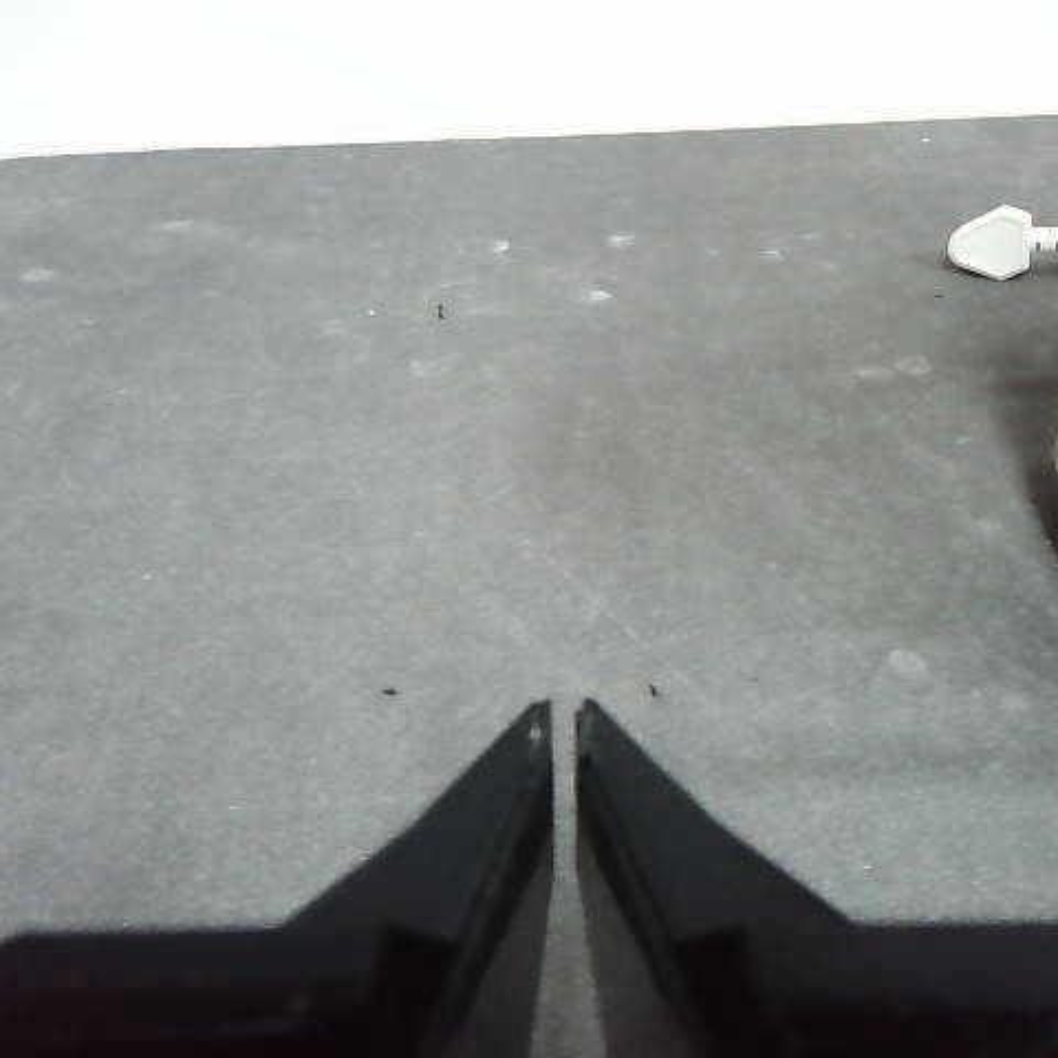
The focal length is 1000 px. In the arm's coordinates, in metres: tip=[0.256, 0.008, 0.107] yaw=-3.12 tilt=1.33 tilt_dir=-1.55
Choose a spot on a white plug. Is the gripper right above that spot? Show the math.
White plug: pixel (999, 239)
Spot straight below the gripper: below the picture
Gap right in the picture ≈ 0.210 m
Gap up in the picture ≈ 0.385 m
Picture right, in the arm's axes = (cos(yaw), sin(yaw)) = (cos(-3.12), sin(-3.12)) = (-1.000, -0.022)
Picture up, in the arm's axes = (-sin(yaw), cos(yaw)) = (0.022, -1.000)
Move = gap right × picture right + gap up × picture up = 0.210 × (-1.000, -0.022) + 0.385 × (0.022, -1.000) = (-0.202, -0.390) m
Goal = tip + move = (0.256, 0.008) + (-0.202, -0.390) = (0.054, -0.382) m
Length of the move = √((-0.202)² + (-0.390)²) = 0.439 m
Lined up (within 0.02 m)? 0.439 ≥ 0.02, so no
